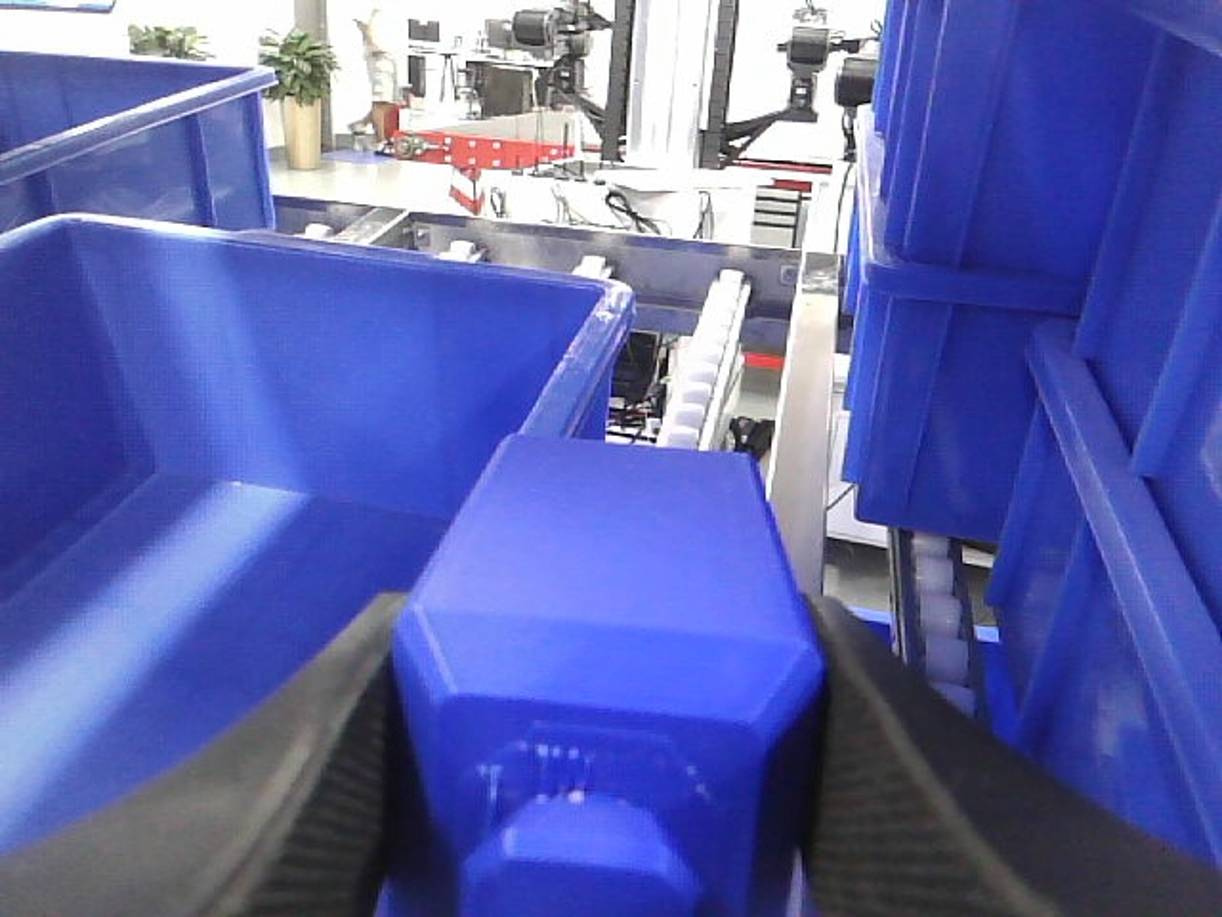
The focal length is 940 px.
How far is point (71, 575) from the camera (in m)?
0.534
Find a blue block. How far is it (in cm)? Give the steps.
Location: (608, 663)
Opposite edges: (398, 677), (821, 677)
Apparent size = 821 - 398 = 423 px
Physical size ~ 4.2 cm
Distance = focal length * physical size / apparent size = 940 * 4.2 / 423 = 9.3 cm
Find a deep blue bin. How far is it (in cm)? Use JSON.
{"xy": [252, 425], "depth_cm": 59.4}
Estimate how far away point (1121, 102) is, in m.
0.442
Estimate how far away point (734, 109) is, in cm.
228.6
